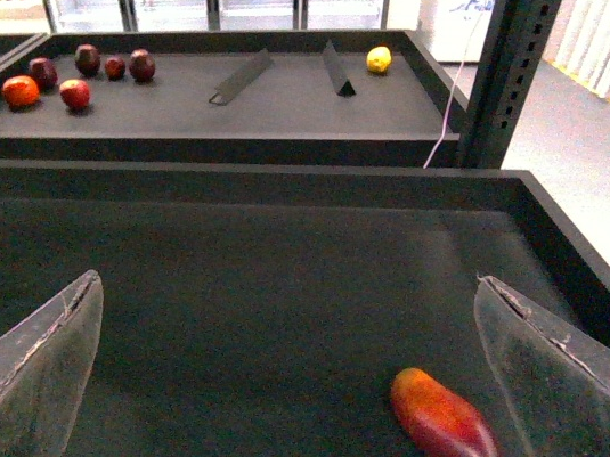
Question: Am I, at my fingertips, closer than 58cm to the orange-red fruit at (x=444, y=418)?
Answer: Yes

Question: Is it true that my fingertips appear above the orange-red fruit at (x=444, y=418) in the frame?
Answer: Yes

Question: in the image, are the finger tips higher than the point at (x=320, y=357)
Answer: Yes

